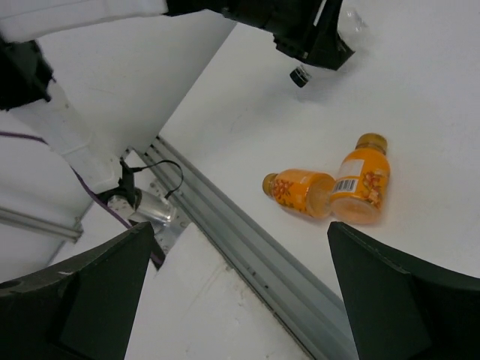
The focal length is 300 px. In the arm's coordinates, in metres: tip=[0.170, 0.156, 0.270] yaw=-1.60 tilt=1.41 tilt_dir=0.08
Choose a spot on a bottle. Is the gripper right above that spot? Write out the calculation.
Bottle: pixel (357, 198)
Spot straight below the gripper: (380, 299)
Offset right in the picture ≈ 0.015 m (as if seen from straight overhead; perspective puts the point's pixel left of the landing spot)
Offset up in the picture ≈ 0.099 m
Picture right, in the arm's axes = (cos(yaw), sin(yaw)) = (cos(-1.60), sin(-1.60)) = (-0.029, -1.000)
Picture up, in the arm's axes = (-sin(yaw), cos(yaw)) = (1.000, -0.029)
Move = offset right · picture right + offset up · picture up = 0.015 · (-0.029, -1.000) + 0.099 · (1.000, -0.029) = (0.099, -0.018) m
Goal = tip + move = (0.170, 0.156) + (0.099, -0.018) = (0.269, 0.138) m
Distance to move = √(0.099² + (-0.018)²) = 0.101 m
Lined up (within 0.02 m)? 0.101 ≥ 0.02, so no
